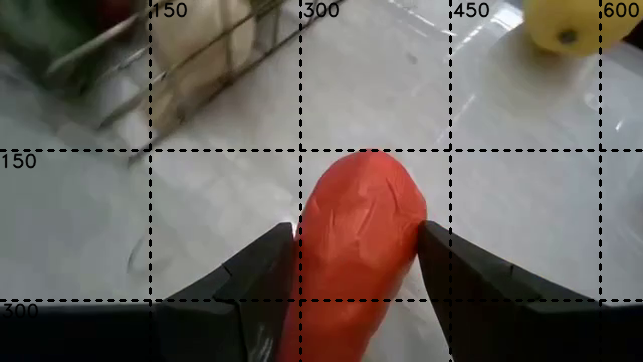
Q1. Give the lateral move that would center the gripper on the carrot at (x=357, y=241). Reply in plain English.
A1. Roughly 0.1 cm to the left.

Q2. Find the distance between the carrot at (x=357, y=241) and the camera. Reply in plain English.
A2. Looks like 9.8 cm.

